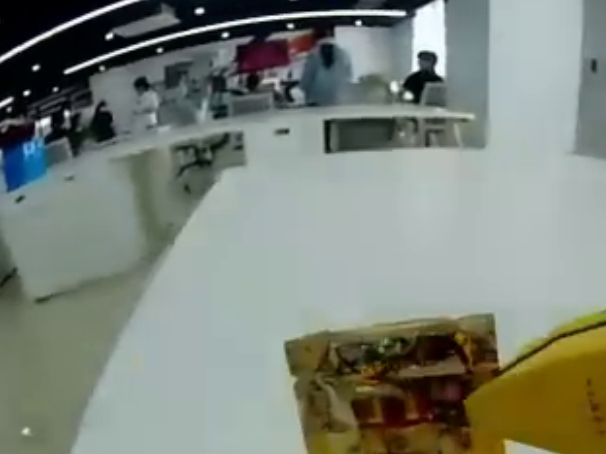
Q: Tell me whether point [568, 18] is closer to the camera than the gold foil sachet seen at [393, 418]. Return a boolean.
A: false
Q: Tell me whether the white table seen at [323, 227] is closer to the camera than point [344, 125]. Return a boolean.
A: true
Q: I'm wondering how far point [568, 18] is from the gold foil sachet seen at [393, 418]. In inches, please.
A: I get 110.1 inches.
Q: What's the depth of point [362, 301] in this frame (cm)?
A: It's about 25.7 centimeters away.
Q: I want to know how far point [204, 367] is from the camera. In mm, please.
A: It's roughly 214 millimeters from the lens.
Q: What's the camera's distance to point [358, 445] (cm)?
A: The depth is 10.8 centimeters.
